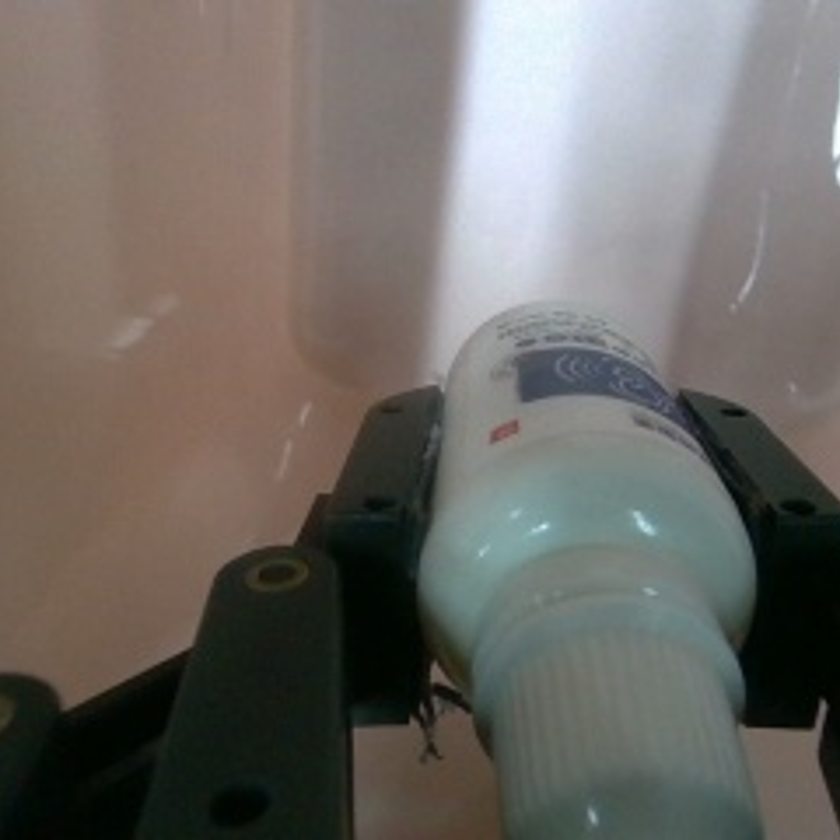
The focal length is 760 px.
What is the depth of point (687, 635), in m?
0.06
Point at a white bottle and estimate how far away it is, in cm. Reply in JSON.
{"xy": [586, 579], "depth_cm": 6.6}
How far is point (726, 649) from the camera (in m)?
0.07
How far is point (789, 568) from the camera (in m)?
0.08
